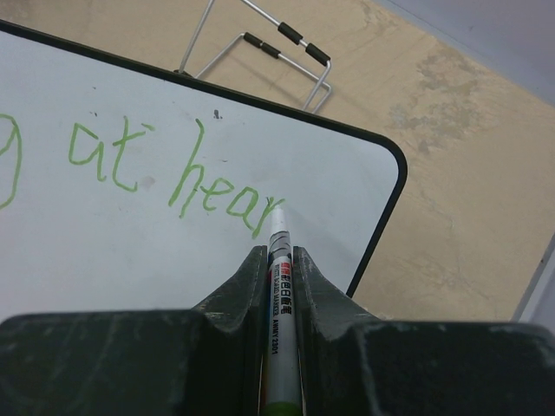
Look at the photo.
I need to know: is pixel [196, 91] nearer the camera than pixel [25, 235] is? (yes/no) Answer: yes
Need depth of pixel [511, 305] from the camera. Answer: It's roughly 14.8 inches from the lens.
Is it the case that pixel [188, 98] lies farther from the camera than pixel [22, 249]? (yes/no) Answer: no
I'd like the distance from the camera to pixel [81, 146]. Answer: I'd say 8.5 inches.
